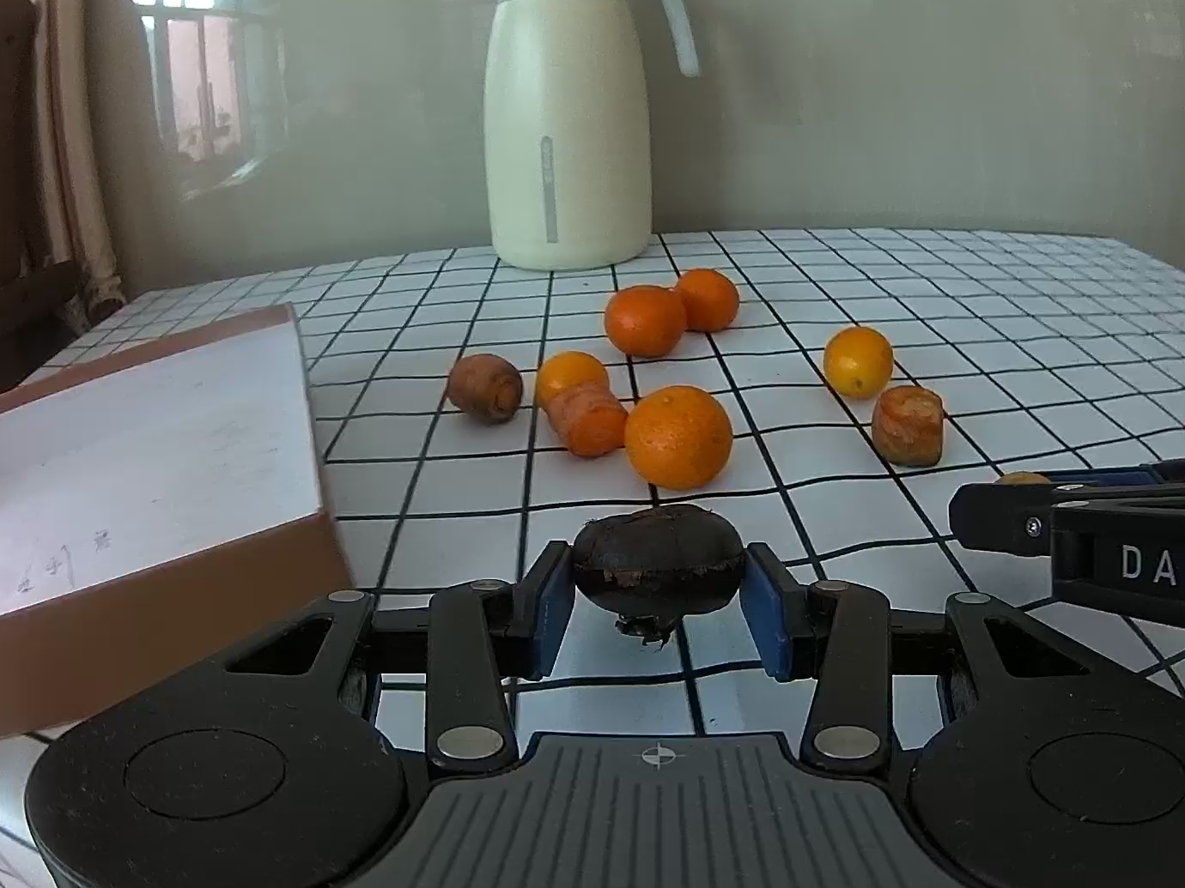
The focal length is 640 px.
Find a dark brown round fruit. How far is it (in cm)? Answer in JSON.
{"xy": [657, 570], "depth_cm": 13.1}
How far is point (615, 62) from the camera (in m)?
0.427
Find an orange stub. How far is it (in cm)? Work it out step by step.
Location: (589, 416)
Endpoints: (571, 385), (606, 454)
Span in pixels = sqrt((606 - 571)**2 + (454 - 385)**2) = 77 px
Physical span ~ 3.0 cm
Depth = focal length * physical span / span in pixels = 640 * 3.0 / 77 = 24.9 cm
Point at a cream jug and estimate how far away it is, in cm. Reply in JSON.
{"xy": [568, 110], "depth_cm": 42.4}
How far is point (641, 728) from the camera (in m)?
0.145
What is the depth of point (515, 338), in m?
0.369
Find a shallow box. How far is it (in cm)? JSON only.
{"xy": [136, 462], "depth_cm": 23.8}
